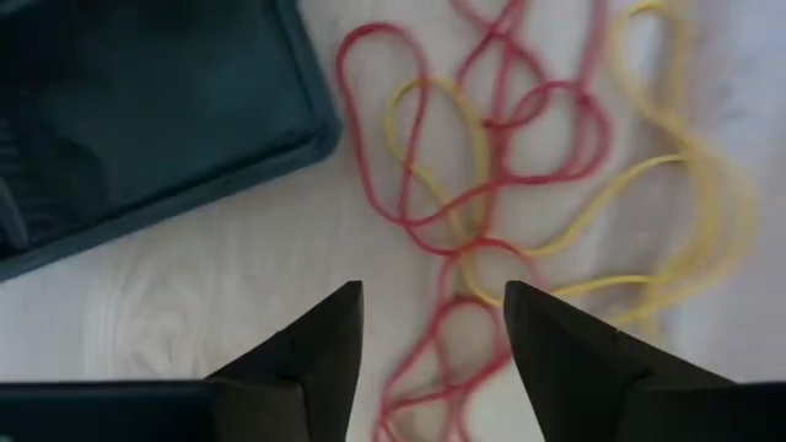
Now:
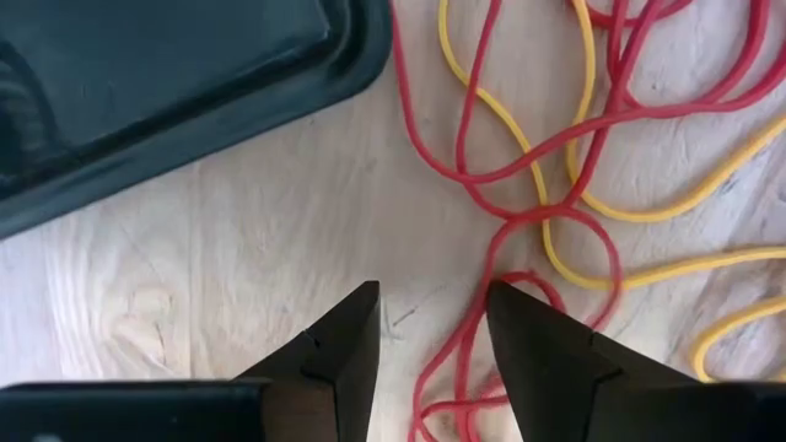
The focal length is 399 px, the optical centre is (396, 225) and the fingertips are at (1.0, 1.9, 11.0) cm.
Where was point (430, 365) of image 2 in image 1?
[395, 374]
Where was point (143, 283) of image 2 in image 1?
[162, 307]
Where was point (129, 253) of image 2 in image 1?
[155, 281]
